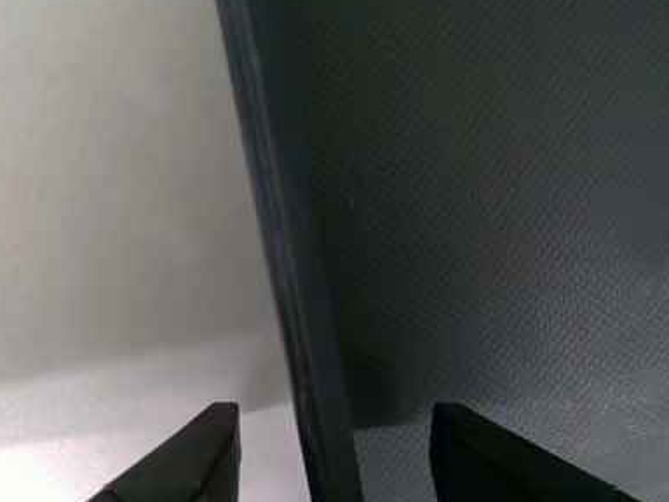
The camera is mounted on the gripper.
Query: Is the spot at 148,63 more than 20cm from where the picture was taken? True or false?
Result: false
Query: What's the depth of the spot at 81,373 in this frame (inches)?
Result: 4.2in
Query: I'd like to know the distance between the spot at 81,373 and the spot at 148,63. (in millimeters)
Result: 50mm
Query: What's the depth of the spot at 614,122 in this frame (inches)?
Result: 4.7in
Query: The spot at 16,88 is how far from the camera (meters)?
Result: 0.101m
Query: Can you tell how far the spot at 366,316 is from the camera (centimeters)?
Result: 11.6cm
